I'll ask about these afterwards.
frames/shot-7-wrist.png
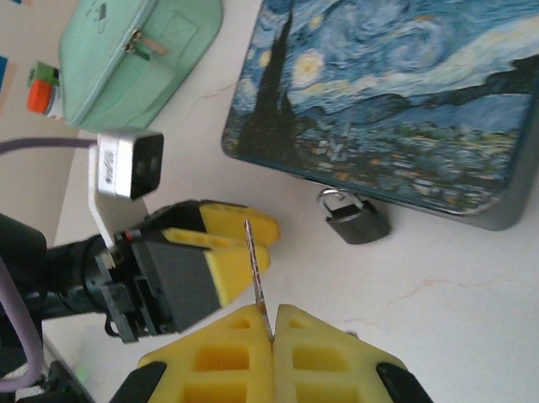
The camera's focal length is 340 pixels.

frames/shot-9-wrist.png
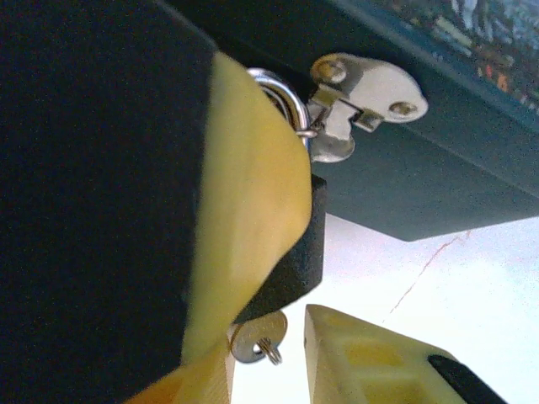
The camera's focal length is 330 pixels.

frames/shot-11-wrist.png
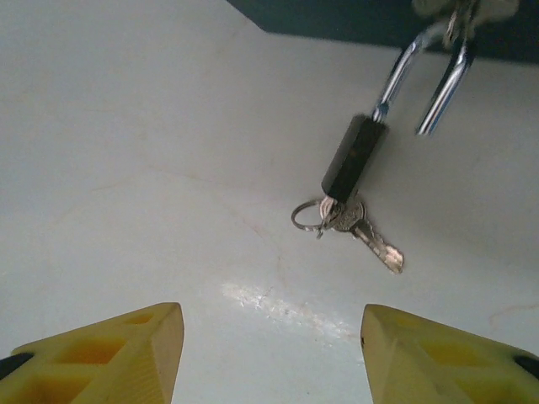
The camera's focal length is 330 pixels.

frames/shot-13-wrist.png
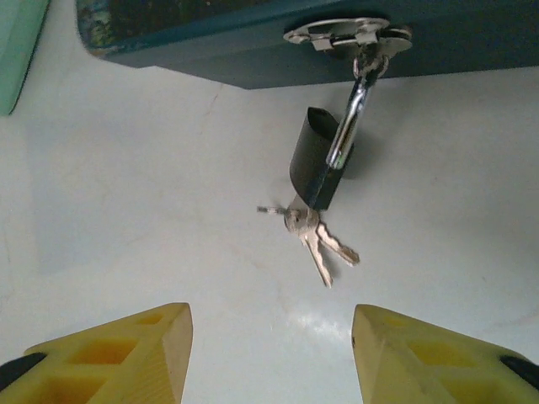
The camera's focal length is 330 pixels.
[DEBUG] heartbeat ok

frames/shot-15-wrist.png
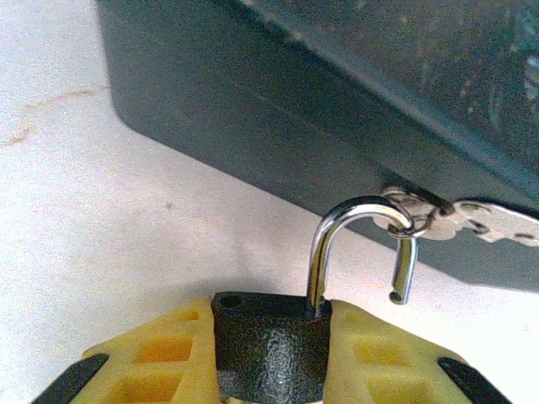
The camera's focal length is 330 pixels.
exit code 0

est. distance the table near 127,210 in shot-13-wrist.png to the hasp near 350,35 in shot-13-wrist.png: 8.2 inches
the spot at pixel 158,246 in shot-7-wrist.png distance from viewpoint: 7.5 inches
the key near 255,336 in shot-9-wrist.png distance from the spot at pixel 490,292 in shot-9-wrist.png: 8.1 inches
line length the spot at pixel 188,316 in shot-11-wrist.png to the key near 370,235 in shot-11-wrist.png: 4.3 inches
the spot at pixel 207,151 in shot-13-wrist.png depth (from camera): 7.3 inches
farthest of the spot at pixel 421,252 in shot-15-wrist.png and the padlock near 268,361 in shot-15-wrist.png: the spot at pixel 421,252 in shot-15-wrist.png
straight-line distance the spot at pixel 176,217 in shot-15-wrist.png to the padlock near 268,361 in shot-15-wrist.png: 2.0 inches
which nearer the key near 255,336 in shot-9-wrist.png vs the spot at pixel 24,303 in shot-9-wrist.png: the spot at pixel 24,303 in shot-9-wrist.png
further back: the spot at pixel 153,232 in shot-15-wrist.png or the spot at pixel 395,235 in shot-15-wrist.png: the spot at pixel 153,232 in shot-15-wrist.png
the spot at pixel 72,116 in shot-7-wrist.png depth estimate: 17.1 inches
